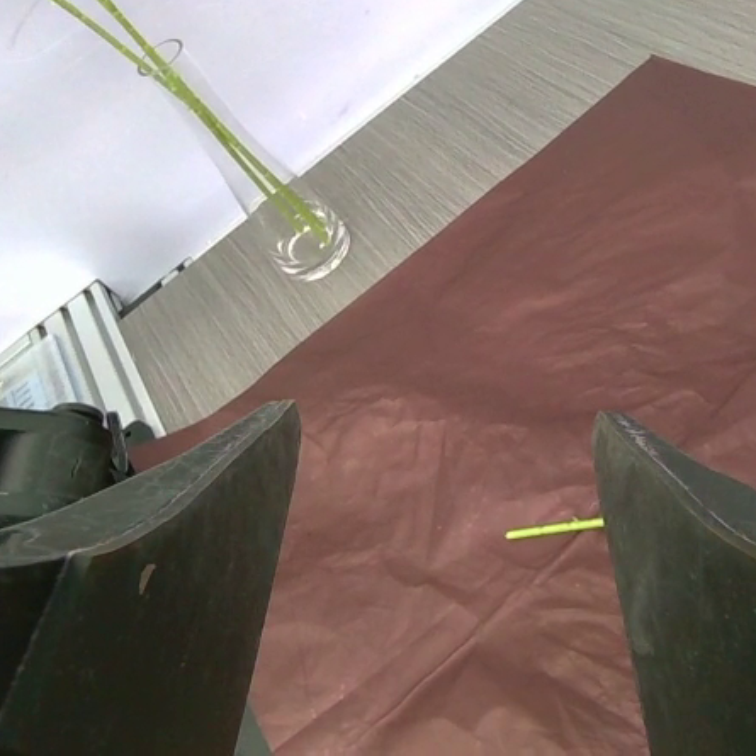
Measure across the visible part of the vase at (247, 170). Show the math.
Physical size ~ 21.1 cm
Edge pixels: (154, 58), (332, 271)
Size in pixels = sqrt((332 - 154)**2 + (271 - 58)**2) = 278 px
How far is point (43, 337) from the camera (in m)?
0.676
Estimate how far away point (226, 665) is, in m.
0.107
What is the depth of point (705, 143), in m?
0.507
